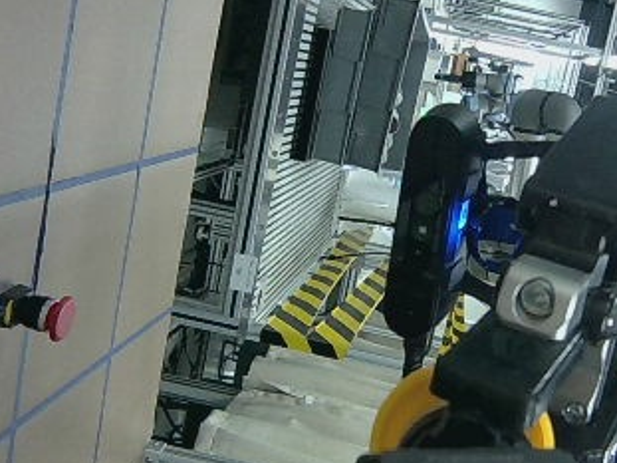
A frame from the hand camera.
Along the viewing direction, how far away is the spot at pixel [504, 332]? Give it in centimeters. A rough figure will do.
That's 20 centimeters.

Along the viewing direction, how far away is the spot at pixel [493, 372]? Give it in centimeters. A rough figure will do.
That's 18 centimeters.

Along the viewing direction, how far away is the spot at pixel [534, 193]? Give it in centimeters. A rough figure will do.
That's 22 centimeters.

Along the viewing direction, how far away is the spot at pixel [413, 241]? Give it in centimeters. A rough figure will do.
That's 33 centimeters.

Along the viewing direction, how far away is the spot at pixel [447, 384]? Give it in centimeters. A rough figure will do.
That's 18 centimeters.

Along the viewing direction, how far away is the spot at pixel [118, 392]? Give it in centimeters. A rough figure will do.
That's 126 centimeters.

